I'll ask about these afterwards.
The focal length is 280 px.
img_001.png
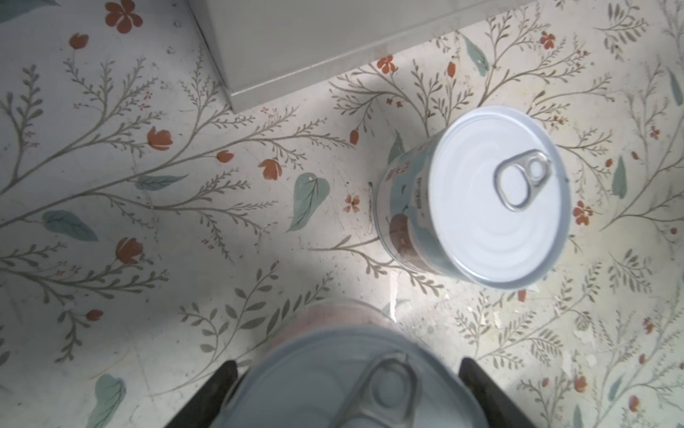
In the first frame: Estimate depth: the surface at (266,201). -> Its depth is about 156 millimetres.
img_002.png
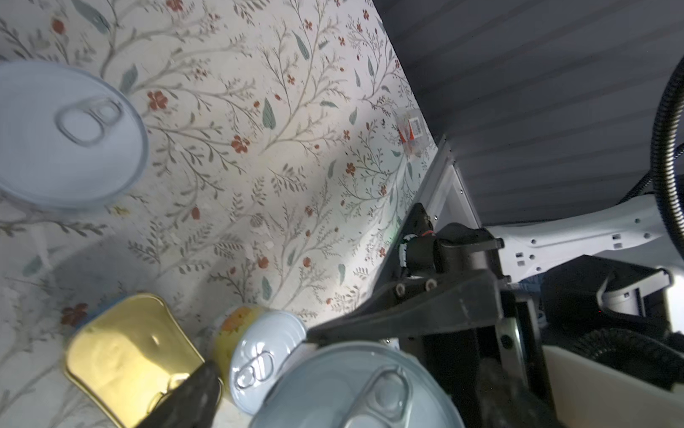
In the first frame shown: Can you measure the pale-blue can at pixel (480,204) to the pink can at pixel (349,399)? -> ~88 millimetres
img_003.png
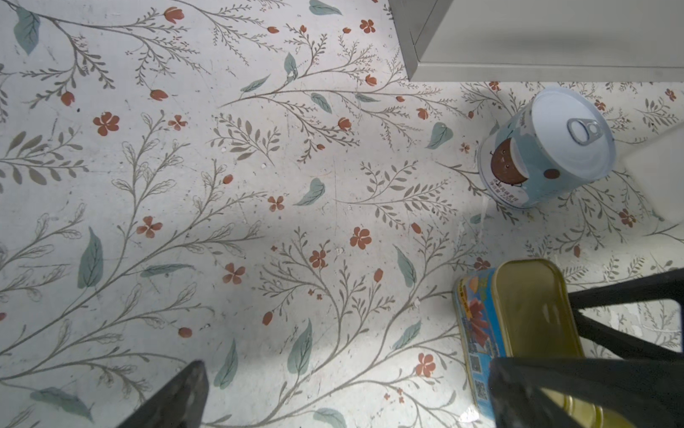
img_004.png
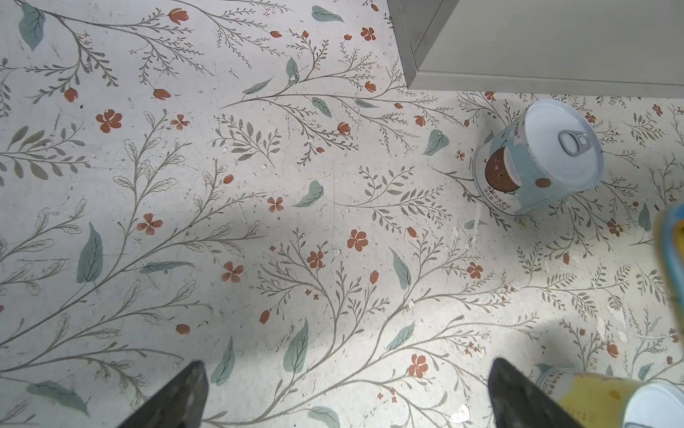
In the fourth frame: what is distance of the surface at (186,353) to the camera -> Looks like 177 millimetres.
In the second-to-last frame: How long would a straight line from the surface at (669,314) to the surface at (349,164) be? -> It comes to 320 millimetres.
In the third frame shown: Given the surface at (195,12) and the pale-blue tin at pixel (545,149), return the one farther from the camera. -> The surface at (195,12).
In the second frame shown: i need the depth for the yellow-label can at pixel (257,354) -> Approximately 223 millimetres.
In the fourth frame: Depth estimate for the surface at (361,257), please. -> It's roughly 220 millimetres from the lens.
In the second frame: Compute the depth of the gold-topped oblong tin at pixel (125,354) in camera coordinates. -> It's 176 millimetres away.
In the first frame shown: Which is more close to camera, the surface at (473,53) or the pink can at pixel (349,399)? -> Going with the pink can at pixel (349,399).
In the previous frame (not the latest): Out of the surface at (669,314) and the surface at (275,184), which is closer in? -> The surface at (275,184) is closest.
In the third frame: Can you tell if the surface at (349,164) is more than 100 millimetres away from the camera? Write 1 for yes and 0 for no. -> 1
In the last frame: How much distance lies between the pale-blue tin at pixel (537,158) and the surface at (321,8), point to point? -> approx 236 millimetres
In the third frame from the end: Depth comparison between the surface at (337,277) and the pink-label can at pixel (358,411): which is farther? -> The surface at (337,277) lies farther out.
